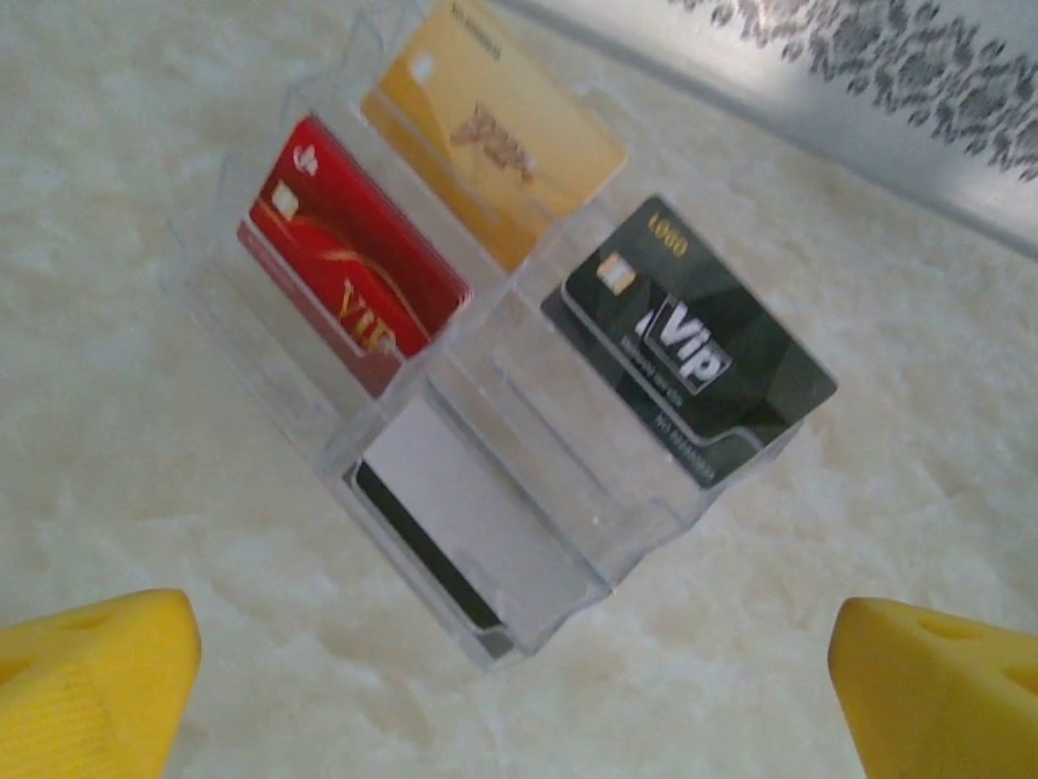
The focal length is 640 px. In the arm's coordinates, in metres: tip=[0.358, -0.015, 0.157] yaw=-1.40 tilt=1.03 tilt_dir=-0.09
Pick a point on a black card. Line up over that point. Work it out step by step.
Black card: at (698, 349)
Going straight down, the gripper lands at: (340, 699)
Offset right in the image ≈ 0.084 m
Offset up in the image ≈ 0.099 m
Image right, in the arm's axes = (cos(yaw), sin(yaw)) = (cos(-1.40), sin(-1.40)) = (0.170, -0.985)
Image up, in the arm's axes = (-sin(yaw), cos(yaw)) = (0.985, 0.170)
Move = offset right * image right + offset up * image up = 0.084 * (0.170, -0.985) + 0.099 * (0.985, 0.170) = (0.112, -0.066) m
New position = tip + move = (0.358, -0.015) + (0.112, -0.066) = (0.470, -0.081) m
Distance to move = sqrt(0.112^2 + (-0.066)^2) = 0.130 m
Lined up before moving (within 0.02 m)? 0.130 >= 0.02, so no
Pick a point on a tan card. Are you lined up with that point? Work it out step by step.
Tan card: at (495, 154)
Going straight down, the gripper lands at: (340, 699)
Offset right in the image ≈ 0.014 m
Offset up in the image ≈ 0.162 m
Image right, in the arm's axes = (cos(yaw), sin(yaw)) = (cos(-1.40), sin(-1.40)) = (0.170, -0.985)
Image up, in the arm's axes = (-sin(yaw), cos(yaw)) = (0.985, 0.170)
Move = offset right * image right + offset up * image up = 0.014 * (0.170, -0.985) + 0.162 * (0.985, 0.170) = (0.162, 0.014) m
New position = tip + move = (0.358, -0.015) + (0.162, 0.014) = (0.520, -0.001) m
Distance to move = sqrt(0.162^2 + 0.014^2) = 0.163 m
Lined up (within 0.02 m)? 0.163 >= 0.02, so no
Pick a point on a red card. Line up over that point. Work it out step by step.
Red card: at (349, 252)
Going straight down, the gripper lands at: (340, 699)
Offset right in the image ≈ -0.026 m
Offset up in the image ≈ 0.134 m
Image right, in the arm's axes = (cos(yaw), sin(yaw)) = (cos(-1.40), sin(-1.40)) = (0.170, -0.985)
Image up, in the arm's axes = (-sin(yaw), cos(yaw)) = (0.985, 0.170)
Move = offset right * image right + offset up * image up = -0.026 * (0.170, -0.985) + 0.134 * (0.985, 0.170) = (0.128, 0.048) m
New position = tip + move = (0.358, -0.015) + (0.128, 0.048) = (0.486, 0.033) m
Distance to move = sqrt(0.128^2 + 0.048^2) = 0.137 m
Lined up before moving (within 0.02 m)? 0.137 >= 0.02, so no
